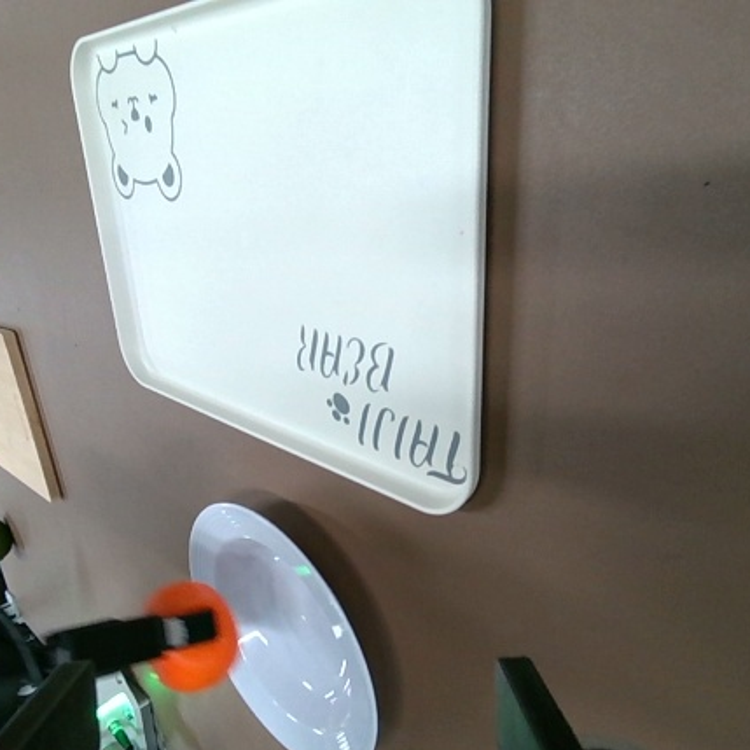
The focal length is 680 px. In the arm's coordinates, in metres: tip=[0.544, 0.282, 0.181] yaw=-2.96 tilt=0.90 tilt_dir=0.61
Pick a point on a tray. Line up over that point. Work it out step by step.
Tray: at (306, 226)
Where the gripper would land: (649, 438)
Gap right in the image ≈ -0.207 m
Gap up in the image ≈ 0.060 m
Image right, in the arm's axes = (cos(yaw), sin(yaw)) = (cos(-2.96), sin(-2.96)) = (-0.984, -0.181)
Image up, in the arm's axes = (-sin(yaw), cos(yaw)) = (0.181, -0.984)
Move = gap right × image right + gap up × image up = -0.207 × (-0.984, -0.181) + 0.060 × (0.181, -0.984) = (0.215, -0.022) m
New position = tip + move = (0.544, 0.282) + (0.215, -0.022) = (0.759, 0.260) m
Length of the move = √(0.215² + (-0.022)²) = 0.216 m
Lined up before moving (within 0.02 m)? 0.216 ≥ 0.02, so no
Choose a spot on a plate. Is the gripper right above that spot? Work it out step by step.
Plate: at (294, 675)
Where the gripper would land: (649, 438)
Gap right in the image ≈ -0.229 m
Gap up in the image ≈ -0.294 m
Image right, in the arm's axes = (cos(yaw), sin(yaw)) = (cos(-2.96), sin(-2.96)) = (-0.984, -0.181)
Image up, in the arm's axes = (-sin(yaw), cos(yaw)) = (0.181, -0.984)
Move = gap right × image right + gap up × image up = -0.229 × (-0.984, -0.181) + (-0.294) × (0.181, -0.984) = (0.172, 0.331) m
New position = tip + move = (0.544, 0.282) + (0.172, 0.331) = (0.716, 0.613) m
Length of the move = √(0.172² + 0.331²) = 0.373 m
Lined up (within 0.02 m)? 0.373 ≥ 0.02, so no
